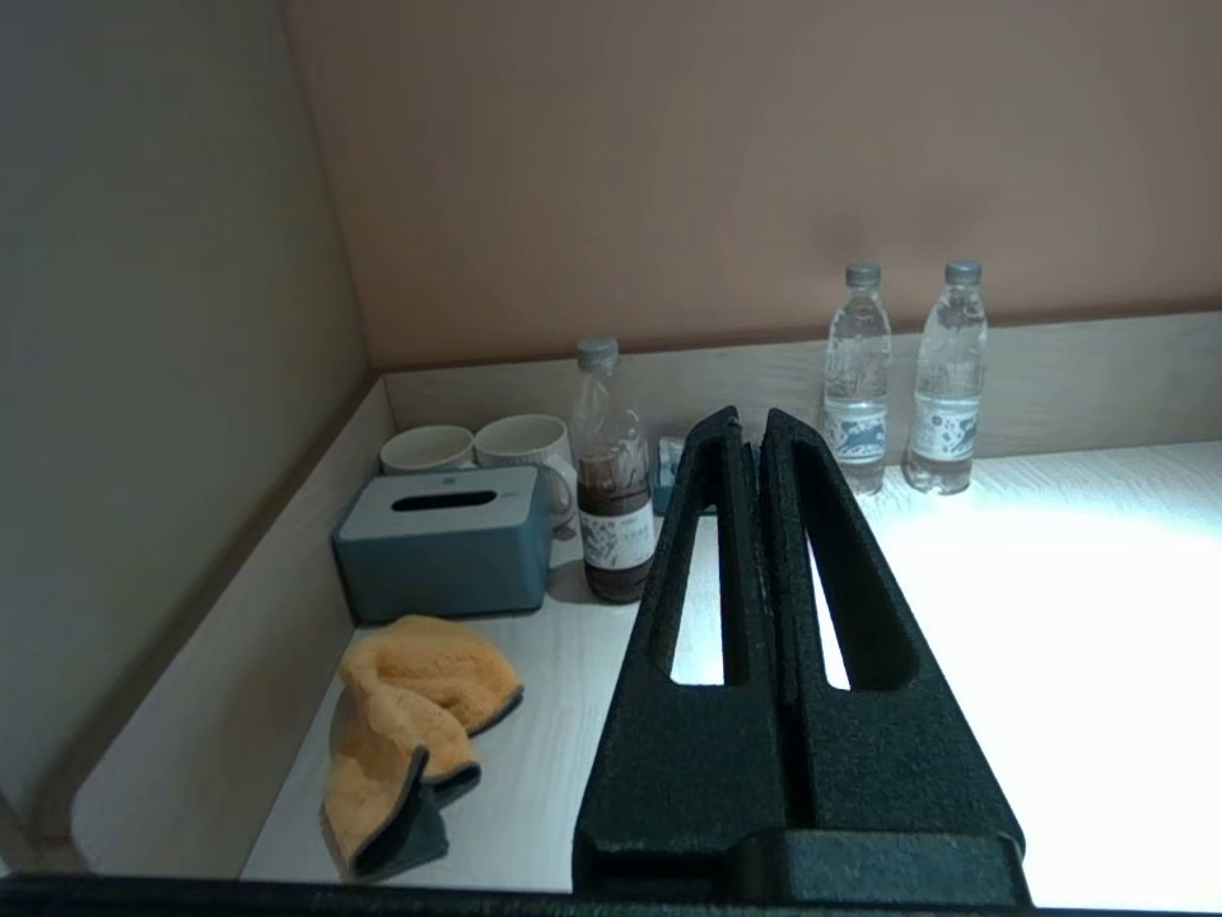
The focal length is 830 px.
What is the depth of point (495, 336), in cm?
82.6
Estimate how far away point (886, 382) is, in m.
0.804
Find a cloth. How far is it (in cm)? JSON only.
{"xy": [407, 725], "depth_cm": 51.9}
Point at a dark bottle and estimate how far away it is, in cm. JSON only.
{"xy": [615, 483], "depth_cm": 65.9}
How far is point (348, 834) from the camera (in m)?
0.504
